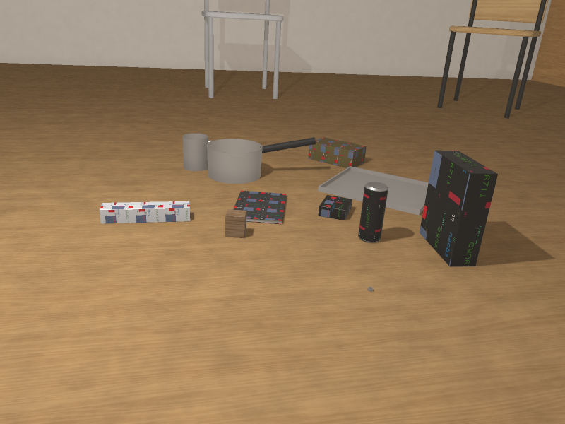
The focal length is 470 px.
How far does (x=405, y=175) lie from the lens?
1582 mm

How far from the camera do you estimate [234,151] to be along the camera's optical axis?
1.54 m

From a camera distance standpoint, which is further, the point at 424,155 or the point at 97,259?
the point at 424,155

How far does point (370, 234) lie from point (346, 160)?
0.58 m

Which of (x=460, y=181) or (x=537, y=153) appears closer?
(x=460, y=181)

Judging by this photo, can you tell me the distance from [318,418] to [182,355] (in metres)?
0.23

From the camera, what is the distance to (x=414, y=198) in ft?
4.50

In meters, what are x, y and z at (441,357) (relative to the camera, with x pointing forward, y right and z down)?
(0.738, 0.249, 0.227)

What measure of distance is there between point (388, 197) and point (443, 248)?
0.36m

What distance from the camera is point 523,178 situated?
1.63 meters

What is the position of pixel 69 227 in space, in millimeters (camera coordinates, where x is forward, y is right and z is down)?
(1085, -489, 35)

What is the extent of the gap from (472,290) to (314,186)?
62.4 centimetres

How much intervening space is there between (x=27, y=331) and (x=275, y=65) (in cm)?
228.6

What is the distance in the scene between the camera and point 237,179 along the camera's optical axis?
4.631ft

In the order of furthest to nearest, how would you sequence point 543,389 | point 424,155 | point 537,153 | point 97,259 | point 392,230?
point 537,153, point 424,155, point 392,230, point 97,259, point 543,389

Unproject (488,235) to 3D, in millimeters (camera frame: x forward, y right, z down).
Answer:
(1171, 510, 59)

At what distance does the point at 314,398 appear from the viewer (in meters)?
0.64

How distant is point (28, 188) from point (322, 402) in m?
1.04

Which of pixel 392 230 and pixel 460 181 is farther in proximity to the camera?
pixel 392 230

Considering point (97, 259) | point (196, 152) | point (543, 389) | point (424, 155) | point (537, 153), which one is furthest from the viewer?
point (537, 153)

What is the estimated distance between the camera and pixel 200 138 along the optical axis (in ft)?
5.05

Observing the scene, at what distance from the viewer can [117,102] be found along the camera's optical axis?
2449 millimetres

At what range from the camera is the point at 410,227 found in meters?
1.19
